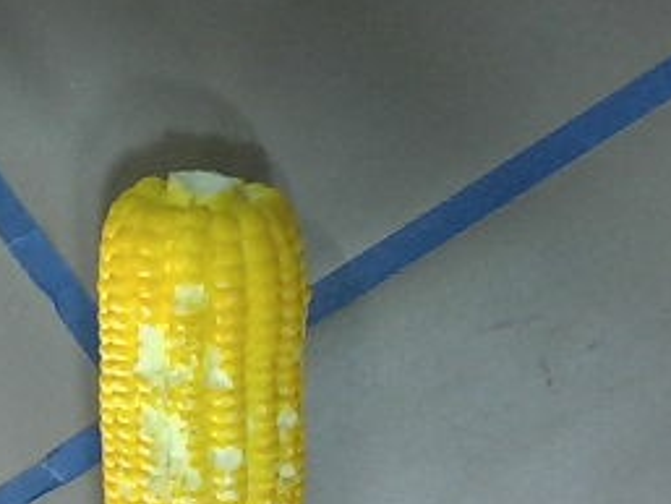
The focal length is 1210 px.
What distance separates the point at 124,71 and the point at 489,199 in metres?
0.10

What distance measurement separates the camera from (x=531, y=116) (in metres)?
0.32

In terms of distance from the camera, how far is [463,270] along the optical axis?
1.081 ft

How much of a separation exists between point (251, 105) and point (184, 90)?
0.059 ft

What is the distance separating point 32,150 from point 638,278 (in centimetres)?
16.6

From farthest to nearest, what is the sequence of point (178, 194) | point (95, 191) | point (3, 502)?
point (3, 502) > point (95, 191) > point (178, 194)

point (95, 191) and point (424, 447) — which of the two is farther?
point (424, 447)

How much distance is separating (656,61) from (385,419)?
0.12m

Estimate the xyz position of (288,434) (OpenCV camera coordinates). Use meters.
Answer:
(-0.011, 0.043, 0.295)

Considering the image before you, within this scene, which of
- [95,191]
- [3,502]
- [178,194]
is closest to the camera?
[178,194]

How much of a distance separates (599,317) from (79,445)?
14.5 centimetres

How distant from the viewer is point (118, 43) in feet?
0.99

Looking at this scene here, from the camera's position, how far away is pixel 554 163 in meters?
0.32

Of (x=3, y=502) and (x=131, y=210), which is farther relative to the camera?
(x=3, y=502)

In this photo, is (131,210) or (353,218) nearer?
(131,210)

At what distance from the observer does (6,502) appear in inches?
13.12

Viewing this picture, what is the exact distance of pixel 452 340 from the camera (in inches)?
13.19

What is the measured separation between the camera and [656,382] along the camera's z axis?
1.134 feet

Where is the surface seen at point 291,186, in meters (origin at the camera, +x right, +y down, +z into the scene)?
(-0.012, -0.017, 0.317)

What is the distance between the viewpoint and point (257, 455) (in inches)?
11.38

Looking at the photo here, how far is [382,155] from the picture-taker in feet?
1.04

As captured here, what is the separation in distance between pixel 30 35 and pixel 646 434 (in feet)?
0.66

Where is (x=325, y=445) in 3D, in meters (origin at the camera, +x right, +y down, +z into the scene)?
(-0.003, 0.052, 0.339)
